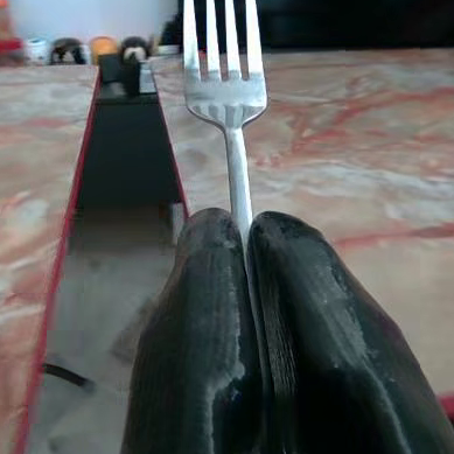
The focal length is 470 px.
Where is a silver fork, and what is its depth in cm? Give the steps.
Position in the image: (231, 103)
Edges: (192, 113), (266, 105)
Apparent size = √((266 − 192)² + (113 − 105)²) = 74 px
True size ≈ 2.1 cm
Depth = focal length × true size ÷ apparent size = 470 × 2.1 ÷ 74 = 13.3 cm
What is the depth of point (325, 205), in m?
0.37
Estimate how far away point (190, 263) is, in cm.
7.4
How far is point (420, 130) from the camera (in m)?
0.51
